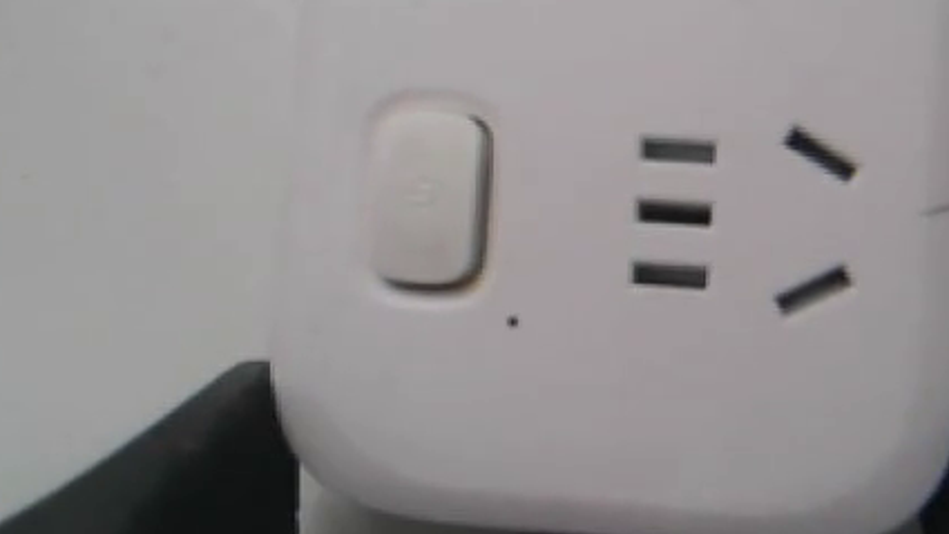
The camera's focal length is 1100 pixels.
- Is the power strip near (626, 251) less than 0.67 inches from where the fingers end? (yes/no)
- no
